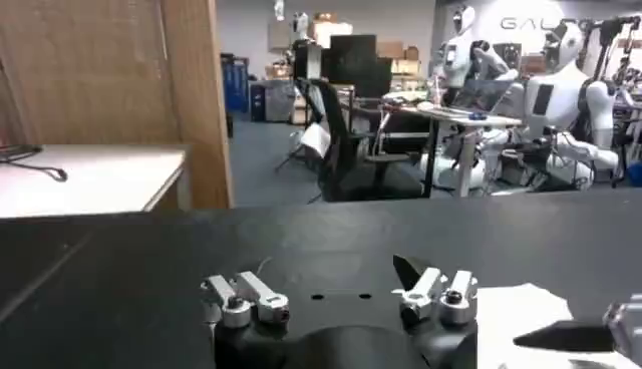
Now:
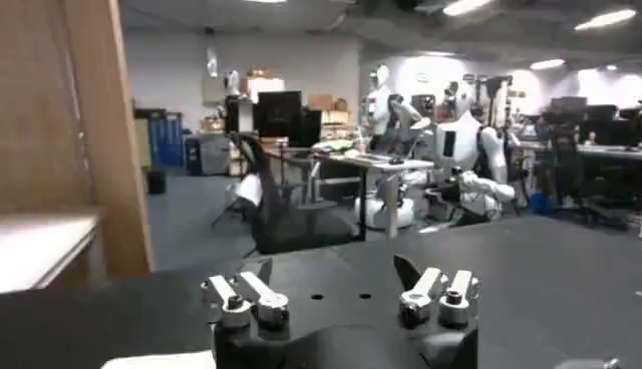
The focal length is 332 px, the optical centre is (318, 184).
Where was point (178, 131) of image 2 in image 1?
[244, 77]
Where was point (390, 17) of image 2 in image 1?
out of view
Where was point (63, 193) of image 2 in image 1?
[154, 128]
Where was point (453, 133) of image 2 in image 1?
[550, 87]
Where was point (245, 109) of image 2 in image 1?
[313, 55]
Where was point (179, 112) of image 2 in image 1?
[245, 58]
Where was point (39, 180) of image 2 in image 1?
[134, 116]
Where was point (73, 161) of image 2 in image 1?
[162, 99]
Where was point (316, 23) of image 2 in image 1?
out of view
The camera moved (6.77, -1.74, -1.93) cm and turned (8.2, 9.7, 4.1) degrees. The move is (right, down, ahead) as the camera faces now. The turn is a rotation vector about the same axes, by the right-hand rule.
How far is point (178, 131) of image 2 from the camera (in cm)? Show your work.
In image 1: (244, 77)
Lens distortion: small
Without the rotation = (244, 77) rotated by (-8.2, -9.7, -4.1) degrees = (180, 131)
Parallax in x = 180 - 178 = 2 px, too small to triangulate
Depth: about 650.2 cm
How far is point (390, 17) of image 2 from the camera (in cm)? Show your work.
In image 1: out of view, so can't triangulate
Depth: about 654.6 cm
